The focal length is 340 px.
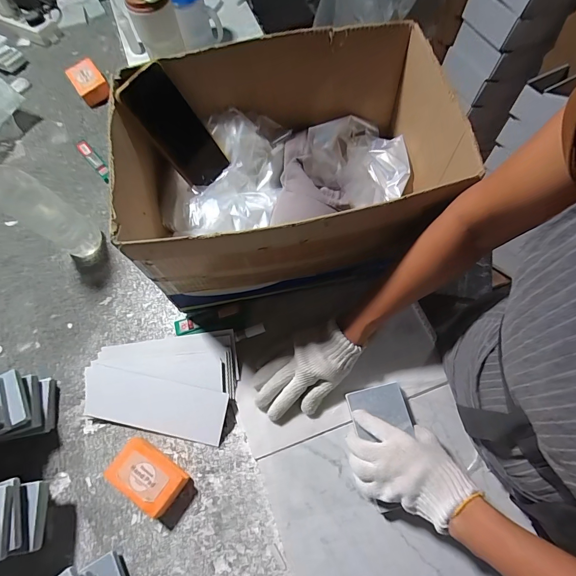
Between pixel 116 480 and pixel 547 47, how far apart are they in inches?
58.22

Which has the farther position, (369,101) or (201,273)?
(369,101)

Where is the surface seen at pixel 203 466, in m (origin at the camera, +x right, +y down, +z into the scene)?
(-0.118, 0.251, 0.469)

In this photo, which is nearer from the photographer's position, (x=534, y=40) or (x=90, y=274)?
(x=90, y=274)

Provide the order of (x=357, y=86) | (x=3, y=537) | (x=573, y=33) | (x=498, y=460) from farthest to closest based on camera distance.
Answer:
1. (x=573, y=33)
2. (x=357, y=86)
3. (x=3, y=537)
4. (x=498, y=460)

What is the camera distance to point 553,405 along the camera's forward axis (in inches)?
8.42

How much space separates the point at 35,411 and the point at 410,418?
522 mm

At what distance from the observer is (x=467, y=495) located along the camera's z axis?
1.073 feet

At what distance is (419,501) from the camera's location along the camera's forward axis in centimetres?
35.2

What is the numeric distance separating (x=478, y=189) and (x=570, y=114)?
10.1cm

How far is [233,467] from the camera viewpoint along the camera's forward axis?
464 mm

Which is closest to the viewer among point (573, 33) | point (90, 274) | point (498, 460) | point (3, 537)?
point (498, 460)

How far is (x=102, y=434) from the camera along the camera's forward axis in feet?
1.66

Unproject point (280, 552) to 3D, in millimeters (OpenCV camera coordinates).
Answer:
(-10, 341, 417)

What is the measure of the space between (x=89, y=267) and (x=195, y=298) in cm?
24.9

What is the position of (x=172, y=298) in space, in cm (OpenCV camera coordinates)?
(-16.5, 1.7, 50.6)

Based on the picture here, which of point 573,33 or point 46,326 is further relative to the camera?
point 573,33

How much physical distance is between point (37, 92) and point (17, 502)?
84.5 centimetres

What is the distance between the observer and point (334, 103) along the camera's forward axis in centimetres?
58.2

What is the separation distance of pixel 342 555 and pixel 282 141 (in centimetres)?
61.1

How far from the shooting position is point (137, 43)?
862mm

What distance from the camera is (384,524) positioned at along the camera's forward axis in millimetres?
410

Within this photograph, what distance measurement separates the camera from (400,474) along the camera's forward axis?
371 millimetres
